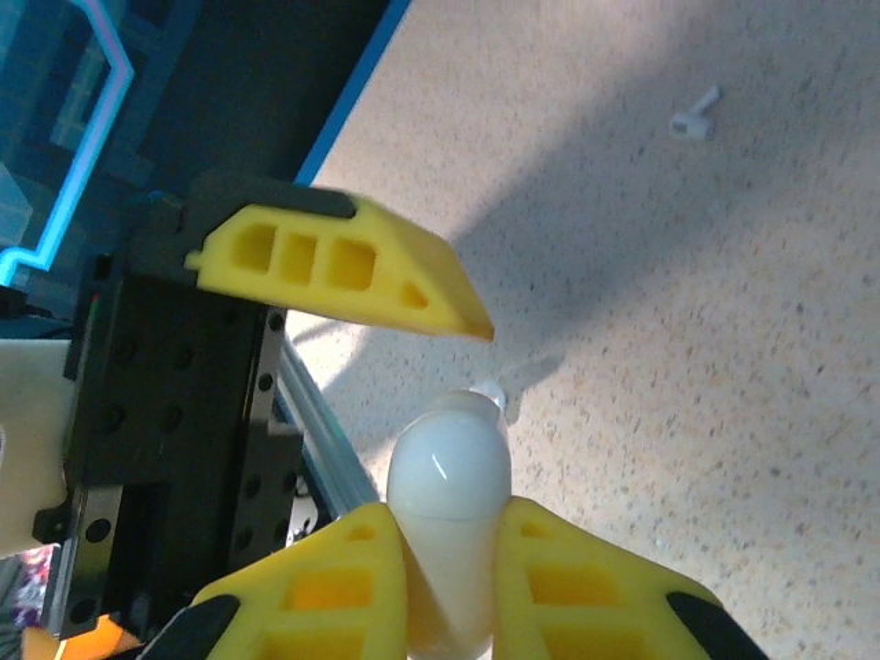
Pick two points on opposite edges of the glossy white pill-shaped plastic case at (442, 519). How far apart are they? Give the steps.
Actual size ~ 1.6 cm
Endpoints: (396, 519), (498, 519)
Apparent size = 498 - 396 = 102 px
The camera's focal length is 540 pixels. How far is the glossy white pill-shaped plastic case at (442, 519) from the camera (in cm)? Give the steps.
Distance = focal length * actual size / apparent size = 540 * 1.6 / 102 = 8.5 cm
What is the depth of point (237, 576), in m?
0.067
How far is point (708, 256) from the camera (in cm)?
27.9
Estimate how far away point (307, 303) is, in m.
0.114
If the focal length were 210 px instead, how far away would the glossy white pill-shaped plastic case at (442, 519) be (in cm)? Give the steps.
Distance = focal length * actual size / apparent size = 210 * 1.6 / 102 = 3.3 cm
